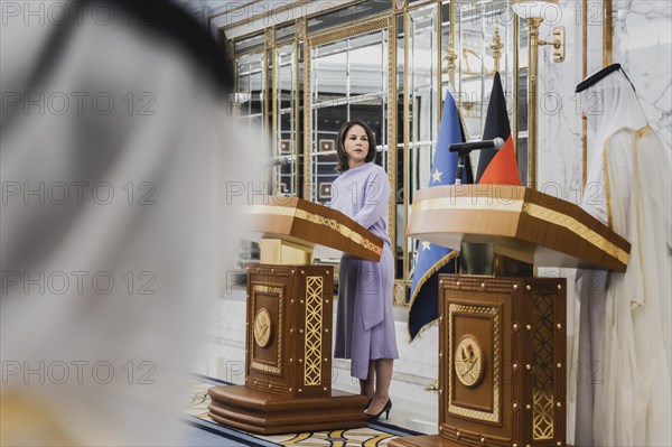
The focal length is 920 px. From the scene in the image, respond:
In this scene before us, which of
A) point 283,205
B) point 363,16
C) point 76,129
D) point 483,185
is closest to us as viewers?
point 76,129

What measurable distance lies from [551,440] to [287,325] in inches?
67.9

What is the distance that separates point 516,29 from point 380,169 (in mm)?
1629

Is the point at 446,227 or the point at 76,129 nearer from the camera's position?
the point at 76,129

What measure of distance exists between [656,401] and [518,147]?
2704 mm

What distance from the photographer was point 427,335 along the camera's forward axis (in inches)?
269

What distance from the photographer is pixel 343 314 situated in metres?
5.51

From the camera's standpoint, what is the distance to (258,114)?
9.39 m

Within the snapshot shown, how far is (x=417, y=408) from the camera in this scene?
5.95 metres

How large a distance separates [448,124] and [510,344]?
2587 mm

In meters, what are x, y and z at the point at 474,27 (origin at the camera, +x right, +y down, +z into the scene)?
(1.01, -1.44, 6.72)

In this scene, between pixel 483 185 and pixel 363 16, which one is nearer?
pixel 483 185

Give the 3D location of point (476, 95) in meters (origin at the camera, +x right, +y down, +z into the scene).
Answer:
(1.01, -0.92, 6.60)

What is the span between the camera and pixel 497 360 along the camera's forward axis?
11.9ft

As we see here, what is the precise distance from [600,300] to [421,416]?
196 cm

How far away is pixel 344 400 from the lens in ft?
16.5

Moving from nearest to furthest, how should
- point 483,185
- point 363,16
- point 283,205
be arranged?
point 483,185, point 283,205, point 363,16

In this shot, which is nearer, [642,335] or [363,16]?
[642,335]

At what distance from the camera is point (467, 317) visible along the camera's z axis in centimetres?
373

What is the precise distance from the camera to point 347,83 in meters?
8.03

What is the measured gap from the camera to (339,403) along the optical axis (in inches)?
197

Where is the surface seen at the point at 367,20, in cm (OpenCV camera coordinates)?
(27, -172, 776)

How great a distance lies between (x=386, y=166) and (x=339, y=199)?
203 centimetres
